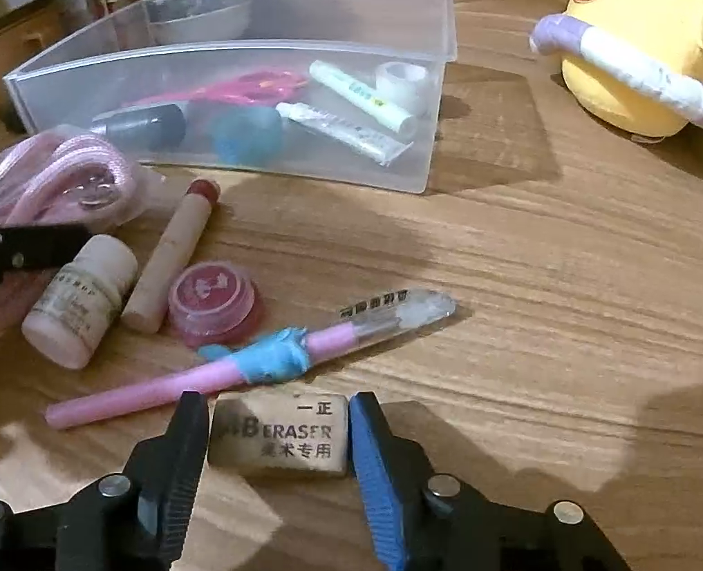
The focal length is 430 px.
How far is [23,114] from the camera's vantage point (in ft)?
0.65

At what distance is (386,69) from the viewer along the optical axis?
6.15 inches

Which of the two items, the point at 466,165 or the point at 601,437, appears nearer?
the point at 601,437

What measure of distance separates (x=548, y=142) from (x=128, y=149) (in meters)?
0.26

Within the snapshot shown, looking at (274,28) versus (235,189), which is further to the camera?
(274,28)

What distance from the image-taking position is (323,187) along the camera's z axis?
0.21m

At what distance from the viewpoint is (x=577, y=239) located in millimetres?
187

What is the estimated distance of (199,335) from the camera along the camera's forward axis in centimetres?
13.8

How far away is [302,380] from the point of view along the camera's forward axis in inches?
5.44

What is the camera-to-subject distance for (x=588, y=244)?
0.18 metres

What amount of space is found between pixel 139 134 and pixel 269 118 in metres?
0.08

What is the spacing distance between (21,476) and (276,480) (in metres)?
0.09

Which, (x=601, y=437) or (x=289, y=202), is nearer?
(x=601, y=437)

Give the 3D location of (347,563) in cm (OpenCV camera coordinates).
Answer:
(0.2, 7.6, 9.9)

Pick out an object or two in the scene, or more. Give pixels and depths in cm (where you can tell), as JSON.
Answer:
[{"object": "yellow plush chick", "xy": [643, 56]}, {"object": "bin", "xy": [228, 50], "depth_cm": 15.9}, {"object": "pink round pot", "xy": [214, 302], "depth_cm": 14.2}, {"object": "cream tube", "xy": [173, 264], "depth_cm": 15.6}, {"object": "grey eraser", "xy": [280, 440], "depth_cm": 11.2}, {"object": "white bottle", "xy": [79, 302], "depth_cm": 12.6}]

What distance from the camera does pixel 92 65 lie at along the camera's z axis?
0.17m

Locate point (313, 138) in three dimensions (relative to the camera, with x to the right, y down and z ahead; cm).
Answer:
(-1.6, -6.9, 19.2)

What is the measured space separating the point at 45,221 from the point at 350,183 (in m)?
0.15
